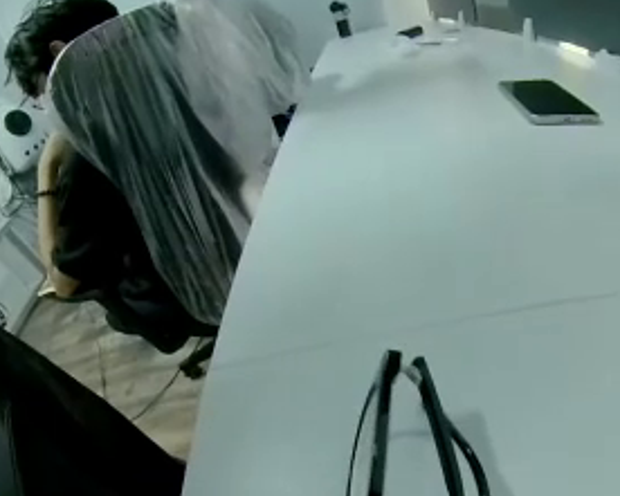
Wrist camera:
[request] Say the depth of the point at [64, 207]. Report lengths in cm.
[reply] 58.3
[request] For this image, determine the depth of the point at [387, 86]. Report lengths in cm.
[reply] 61.6
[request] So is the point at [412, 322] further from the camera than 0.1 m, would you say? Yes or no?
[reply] Yes.
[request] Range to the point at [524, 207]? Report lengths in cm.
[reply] 23.0
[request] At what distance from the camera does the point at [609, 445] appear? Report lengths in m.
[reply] 0.090
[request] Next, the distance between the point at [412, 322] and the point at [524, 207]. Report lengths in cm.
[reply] 13.4
